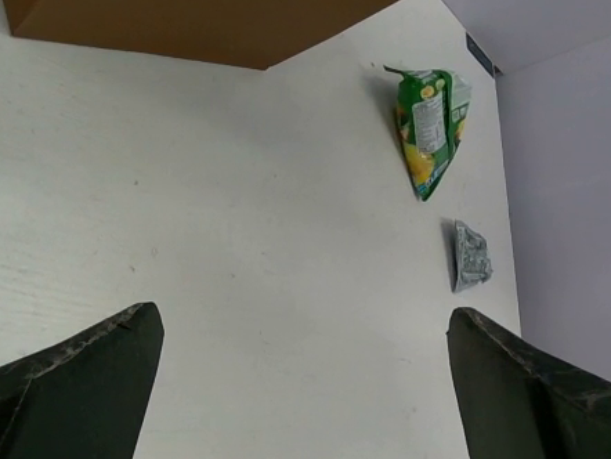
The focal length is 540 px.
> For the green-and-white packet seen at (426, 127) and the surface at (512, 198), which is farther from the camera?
the surface at (512, 198)
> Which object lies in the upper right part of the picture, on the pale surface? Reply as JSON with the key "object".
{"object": "green and yellow snack packet"}
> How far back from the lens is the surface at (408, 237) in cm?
around 60.3 cm
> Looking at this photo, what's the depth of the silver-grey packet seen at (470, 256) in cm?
around 68.2 cm
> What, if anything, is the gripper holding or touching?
The gripper is not holding anything; its dark fingers are open and empty.
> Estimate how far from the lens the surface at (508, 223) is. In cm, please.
around 85.9 cm
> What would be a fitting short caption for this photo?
Two packets on a pale surface
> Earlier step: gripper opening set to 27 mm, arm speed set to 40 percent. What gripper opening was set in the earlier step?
The gripper opening was set to 27 mm.
